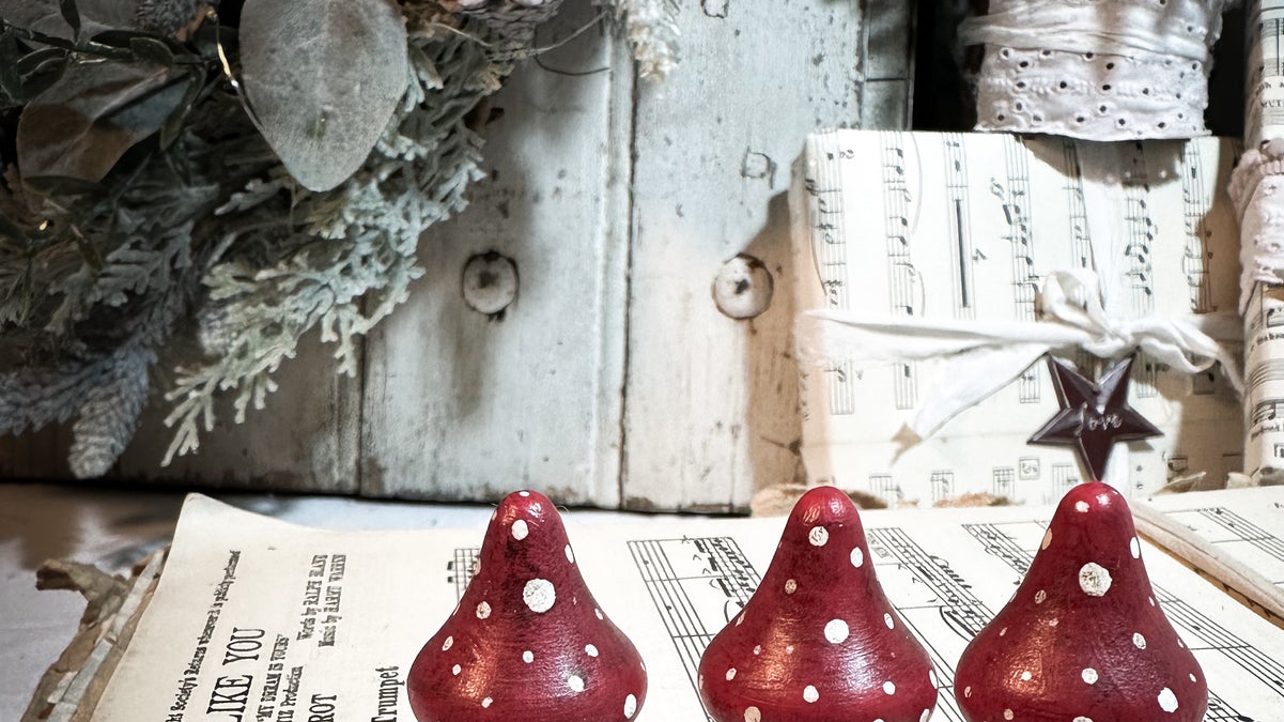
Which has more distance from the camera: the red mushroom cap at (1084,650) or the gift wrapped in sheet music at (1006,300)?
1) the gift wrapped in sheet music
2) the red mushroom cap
1
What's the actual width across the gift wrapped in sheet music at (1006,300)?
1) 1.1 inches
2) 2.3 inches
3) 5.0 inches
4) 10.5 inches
3
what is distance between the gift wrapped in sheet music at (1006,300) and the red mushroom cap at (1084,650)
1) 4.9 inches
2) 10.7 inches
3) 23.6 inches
2
